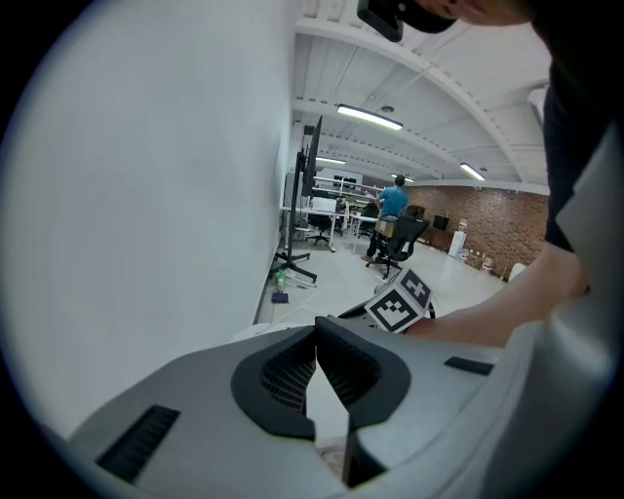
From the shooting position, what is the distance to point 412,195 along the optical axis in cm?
508.4

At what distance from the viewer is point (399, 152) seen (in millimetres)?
3644

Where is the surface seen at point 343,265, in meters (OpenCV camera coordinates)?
(0.479, 0.270, 2.251)

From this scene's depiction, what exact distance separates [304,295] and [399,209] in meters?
2.01

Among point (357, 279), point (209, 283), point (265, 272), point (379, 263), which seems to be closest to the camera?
point (209, 283)

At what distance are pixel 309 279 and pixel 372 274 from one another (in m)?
0.99

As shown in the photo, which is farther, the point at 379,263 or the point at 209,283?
the point at 379,263

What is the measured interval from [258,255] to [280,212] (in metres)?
1.51

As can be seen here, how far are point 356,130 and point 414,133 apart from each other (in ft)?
4.54

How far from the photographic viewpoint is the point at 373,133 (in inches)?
114.92

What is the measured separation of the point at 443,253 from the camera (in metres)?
3.87

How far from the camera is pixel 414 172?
14.480 ft

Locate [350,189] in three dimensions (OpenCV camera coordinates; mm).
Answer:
(1239, -1942, 4576)

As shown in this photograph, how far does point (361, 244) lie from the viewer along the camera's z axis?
3502 mm

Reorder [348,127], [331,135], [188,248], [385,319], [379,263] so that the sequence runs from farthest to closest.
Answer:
[331,135] > [348,127] > [379,263] > [188,248] > [385,319]

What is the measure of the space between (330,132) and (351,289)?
12.583 feet

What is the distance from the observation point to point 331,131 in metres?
3.15

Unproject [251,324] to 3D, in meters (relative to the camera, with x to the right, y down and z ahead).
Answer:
(-0.408, 0.502, 0.867)

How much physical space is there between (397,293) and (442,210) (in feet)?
20.37

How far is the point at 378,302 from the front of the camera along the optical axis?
20.2cm

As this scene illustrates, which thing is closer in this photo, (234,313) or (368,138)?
(234,313)

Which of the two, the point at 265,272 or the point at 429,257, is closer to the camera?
the point at 265,272

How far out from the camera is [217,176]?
1.335ft
